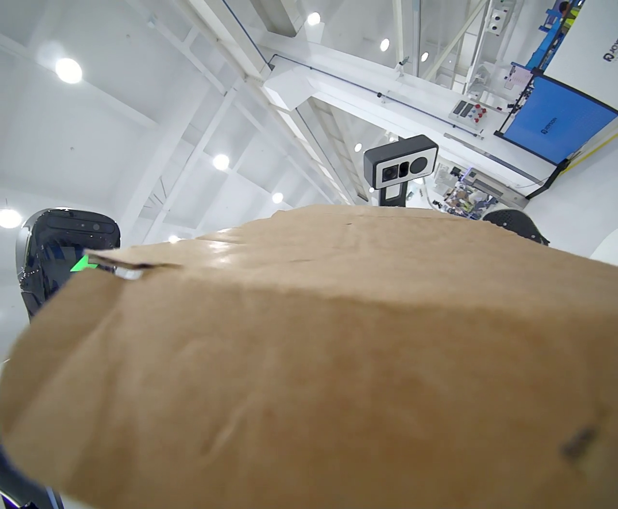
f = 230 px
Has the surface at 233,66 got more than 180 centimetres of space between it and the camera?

Yes.

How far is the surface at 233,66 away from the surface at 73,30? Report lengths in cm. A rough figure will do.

168 centimetres.

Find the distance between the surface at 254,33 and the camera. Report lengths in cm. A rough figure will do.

306 centimetres.

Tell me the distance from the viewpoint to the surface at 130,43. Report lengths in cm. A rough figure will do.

229 centimetres.

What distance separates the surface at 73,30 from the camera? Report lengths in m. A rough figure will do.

1.94 metres.

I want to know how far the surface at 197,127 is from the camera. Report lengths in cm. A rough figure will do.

316 centimetres.

